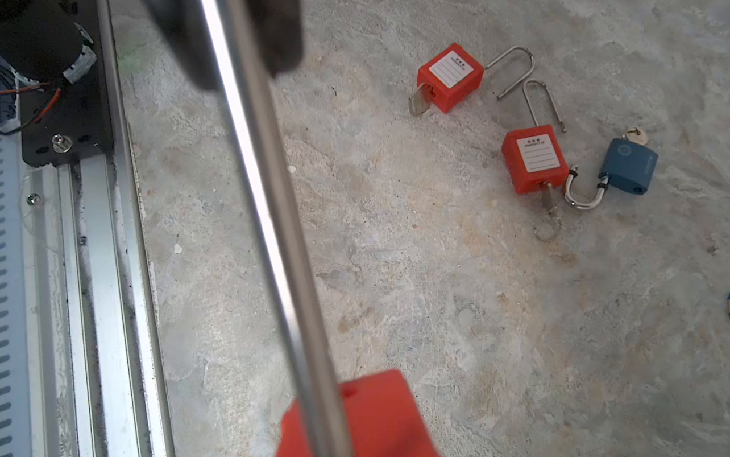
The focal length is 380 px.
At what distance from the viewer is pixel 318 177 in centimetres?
33.8

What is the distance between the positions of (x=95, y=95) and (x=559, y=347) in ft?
1.44

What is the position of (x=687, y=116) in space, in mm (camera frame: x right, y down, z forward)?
(289, -92, 342)

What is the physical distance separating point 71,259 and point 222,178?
0.13 metres

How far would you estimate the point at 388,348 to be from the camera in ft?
0.91

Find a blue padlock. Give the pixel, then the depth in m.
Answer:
[627,164], 0.311 m

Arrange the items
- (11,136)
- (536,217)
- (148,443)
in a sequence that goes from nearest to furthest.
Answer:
(148,443), (536,217), (11,136)

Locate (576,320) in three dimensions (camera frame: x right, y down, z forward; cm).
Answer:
(16.0, 6.6, 27.7)

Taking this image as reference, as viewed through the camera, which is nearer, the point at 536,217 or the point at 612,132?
the point at 536,217

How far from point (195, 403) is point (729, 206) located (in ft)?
1.46

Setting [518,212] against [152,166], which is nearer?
[518,212]

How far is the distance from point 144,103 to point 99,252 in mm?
139

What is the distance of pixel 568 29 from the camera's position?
38.7cm

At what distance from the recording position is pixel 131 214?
0.33 meters

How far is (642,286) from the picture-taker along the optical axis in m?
0.28

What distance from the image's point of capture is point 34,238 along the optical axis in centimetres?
32.6

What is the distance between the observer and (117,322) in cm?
29.7

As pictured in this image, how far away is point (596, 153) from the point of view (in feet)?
1.09
